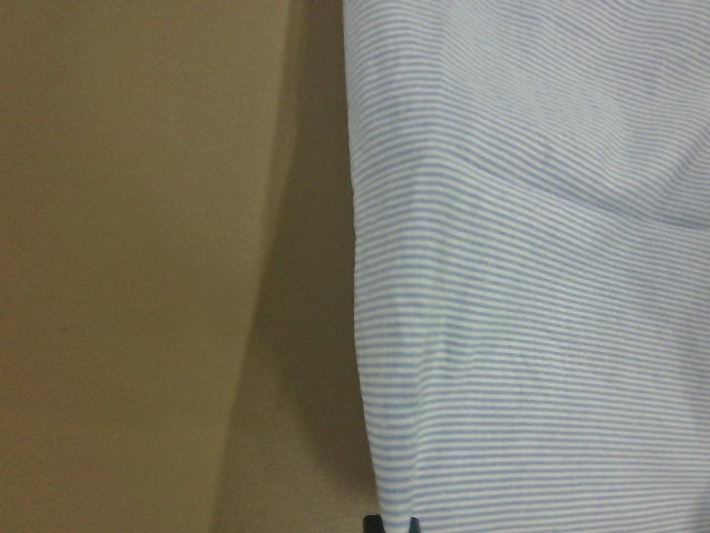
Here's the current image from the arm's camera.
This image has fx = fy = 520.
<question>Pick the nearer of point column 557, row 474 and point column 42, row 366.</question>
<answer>point column 42, row 366</answer>
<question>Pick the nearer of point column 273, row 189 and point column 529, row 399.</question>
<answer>point column 273, row 189</answer>
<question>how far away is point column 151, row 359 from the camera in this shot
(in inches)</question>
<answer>7.3</answer>
